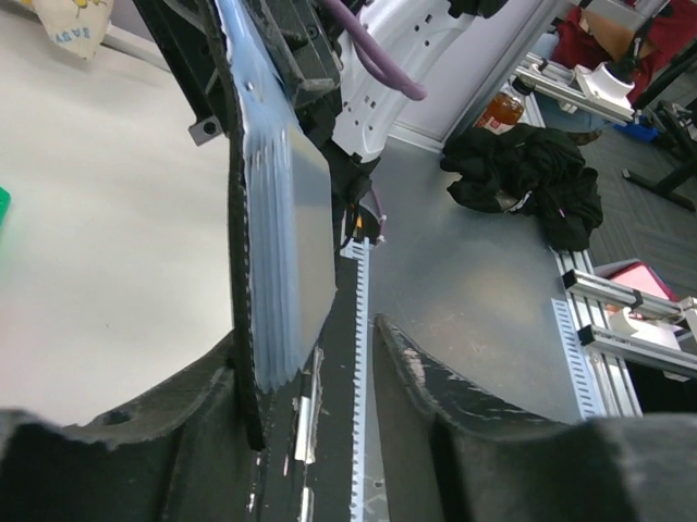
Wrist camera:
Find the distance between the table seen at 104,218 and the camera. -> 560 millimeters.
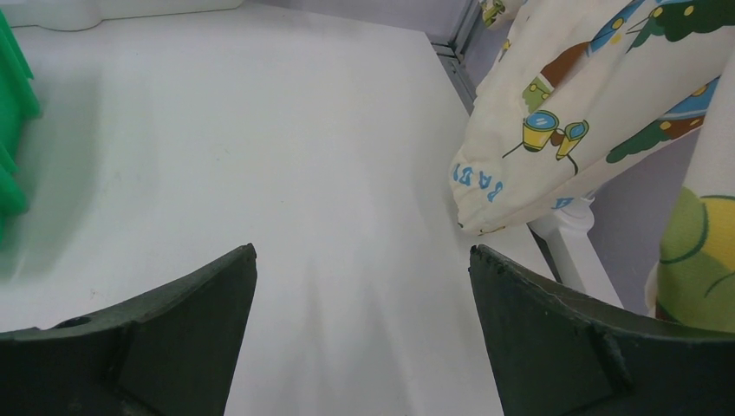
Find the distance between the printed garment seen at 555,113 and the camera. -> 205 millimeters.
